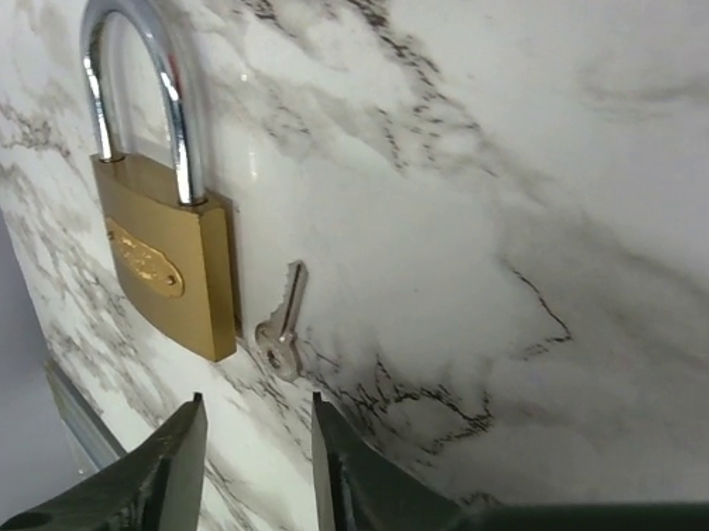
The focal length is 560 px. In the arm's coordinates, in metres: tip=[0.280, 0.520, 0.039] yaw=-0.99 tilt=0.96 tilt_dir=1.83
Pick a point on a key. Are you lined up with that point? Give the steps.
Key: at (275, 334)
Spot straight below the gripper: (311, 387)
Error right in the picture ≈ -0.014 m
Error up in the picture ≈ 0.011 m
Picture right, in the arm's axes = (cos(yaw), sin(yaw)) = (cos(-0.99), sin(-0.99)) = (0.549, -0.836)
Picture up, in the arm's axes = (-sin(yaw), cos(yaw)) = (0.836, 0.549)
Move = error right · picture right + error up · picture up = -0.014 · (0.549, -0.836) + 0.011 · (0.836, 0.549) = (0.002, 0.018) m
Goal = tip + move = (0.280, 0.520) + (0.002, 0.018) = (0.282, 0.538) m
Length of the move = √(0.002² + 0.018²) = 0.018 m
Lined up (within 0.02 m)? 0.018 < 0.02, so yes
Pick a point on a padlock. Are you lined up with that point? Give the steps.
Padlock: at (167, 224)
Spot straight below the gripper: (311, 387)
Error right in the picture ≈ -0.042 m
Error up in the picture ≈ 0.040 m
Picture right, in the arm's axes = (cos(yaw), sin(yaw)) = (cos(-0.99), sin(-0.99)) = (0.549, -0.836)
Picture up, in the arm's axes = (-sin(yaw), cos(yaw)) = (0.836, 0.549)
Move = error right · picture right + error up · picture up = -0.042 · (0.549, -0.836) + 0.040 · (0.836, 0.549) = (0.010, 0.057) m
Goal = tip + move = (0.280, 0.520) + (0.010, 0.057) = (0.290, 0.577) m
Length of the move = √(0.010² + 0.057²) = 0.058 m
Lined up (within 0.02 m)? 0.058 ≥ 0.02, so no
